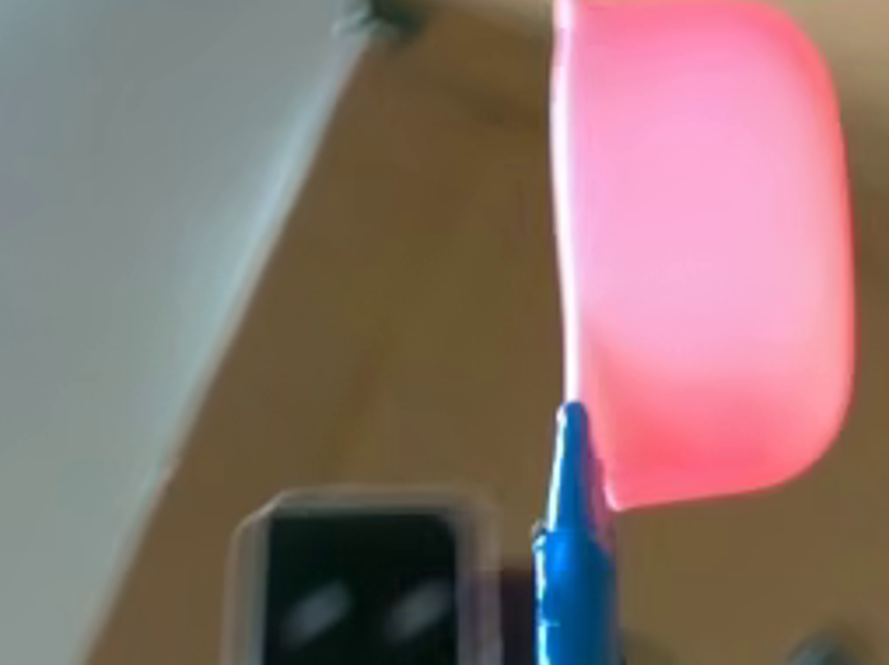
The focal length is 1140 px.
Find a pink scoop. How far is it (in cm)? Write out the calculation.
Position in the image: (698, 120)
Edges: (562, 249), (848, 231)
Apparent span = √((848 - 562)² + (249 - 231)²) = 287 px
True span ≈ 3.1 cm
Depth = focal length × true span / apparent span = 1140 × 3.1 / 287 = 12.3 cm
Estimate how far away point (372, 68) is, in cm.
95.0
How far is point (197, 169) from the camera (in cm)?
249.9
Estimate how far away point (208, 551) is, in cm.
91.7
